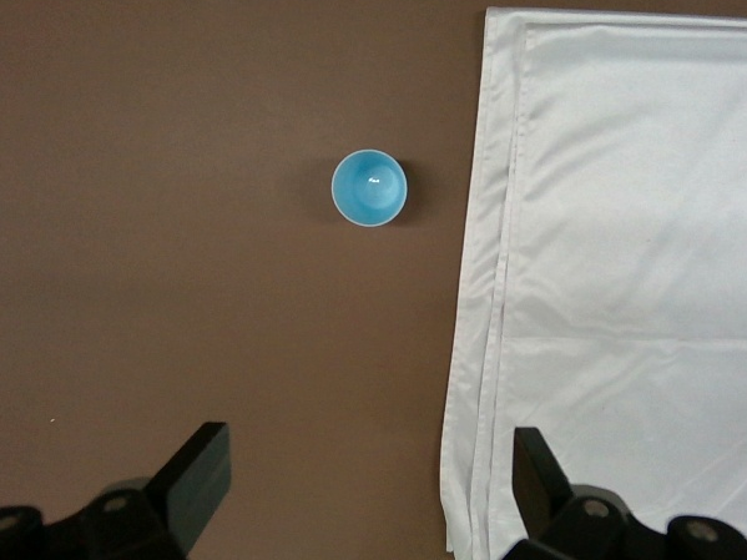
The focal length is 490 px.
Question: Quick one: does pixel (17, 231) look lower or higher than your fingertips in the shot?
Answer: higher

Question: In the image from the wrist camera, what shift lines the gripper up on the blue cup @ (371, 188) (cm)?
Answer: 2.8 left; 11.7 up

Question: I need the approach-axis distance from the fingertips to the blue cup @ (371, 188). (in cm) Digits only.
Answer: 41.2

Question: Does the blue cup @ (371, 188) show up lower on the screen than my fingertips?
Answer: no

